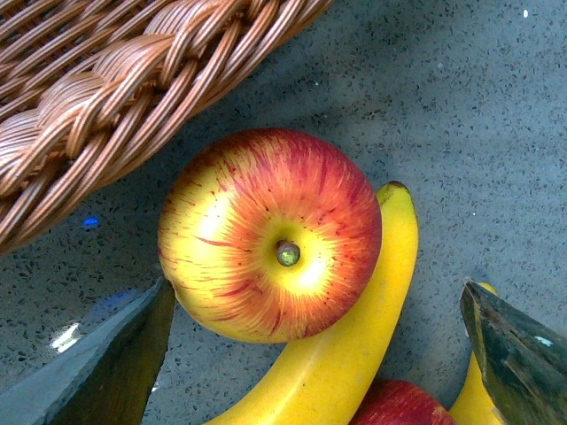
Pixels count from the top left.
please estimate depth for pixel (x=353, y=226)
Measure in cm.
~10.6 cm
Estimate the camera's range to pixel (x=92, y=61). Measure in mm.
~122 mm
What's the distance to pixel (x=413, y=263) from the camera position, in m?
~0.157 m
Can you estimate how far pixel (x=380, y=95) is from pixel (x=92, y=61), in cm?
~12.5 cm
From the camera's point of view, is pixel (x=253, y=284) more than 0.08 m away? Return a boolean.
true
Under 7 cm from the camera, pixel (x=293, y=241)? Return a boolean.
false
